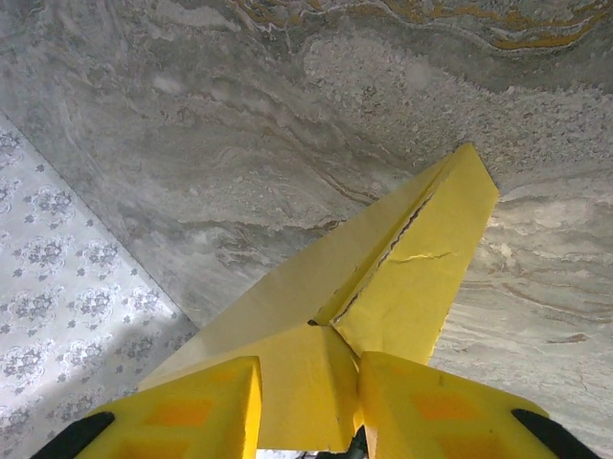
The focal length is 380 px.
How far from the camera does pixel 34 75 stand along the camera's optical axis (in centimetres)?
41.5

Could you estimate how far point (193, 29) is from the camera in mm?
233

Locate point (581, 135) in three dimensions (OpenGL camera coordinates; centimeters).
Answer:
(11.0, 3.8, -14.8)

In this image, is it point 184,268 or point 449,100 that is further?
point 184,268

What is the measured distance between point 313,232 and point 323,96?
0.119 meters

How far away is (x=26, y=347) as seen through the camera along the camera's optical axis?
0.586m

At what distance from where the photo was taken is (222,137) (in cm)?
28.8

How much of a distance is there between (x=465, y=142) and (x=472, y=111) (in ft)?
0.053

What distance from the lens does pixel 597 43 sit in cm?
12.9

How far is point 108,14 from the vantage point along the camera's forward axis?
272mm

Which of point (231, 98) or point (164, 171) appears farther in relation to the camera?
point (164, 171)

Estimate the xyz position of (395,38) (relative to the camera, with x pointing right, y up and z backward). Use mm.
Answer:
(39, 86, -167)

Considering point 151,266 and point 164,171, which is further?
point 151,266

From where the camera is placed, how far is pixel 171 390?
7.2 cm

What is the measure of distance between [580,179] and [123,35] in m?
0.308

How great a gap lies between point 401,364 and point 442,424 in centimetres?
2.2

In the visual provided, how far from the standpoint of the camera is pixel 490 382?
291mm
